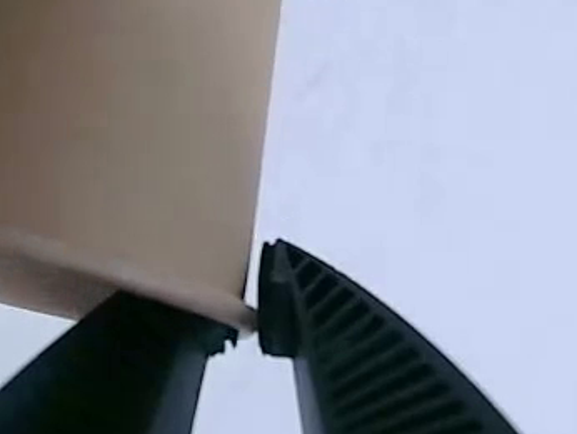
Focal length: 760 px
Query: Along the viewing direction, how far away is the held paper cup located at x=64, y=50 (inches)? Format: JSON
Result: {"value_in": 3.9}
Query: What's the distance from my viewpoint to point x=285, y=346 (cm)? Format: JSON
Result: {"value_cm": 11.7}
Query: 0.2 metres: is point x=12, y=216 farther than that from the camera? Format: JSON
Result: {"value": false}
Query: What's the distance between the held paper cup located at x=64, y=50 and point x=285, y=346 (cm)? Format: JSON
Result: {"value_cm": 5.4}
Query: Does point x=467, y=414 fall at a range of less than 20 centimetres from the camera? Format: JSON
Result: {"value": true}
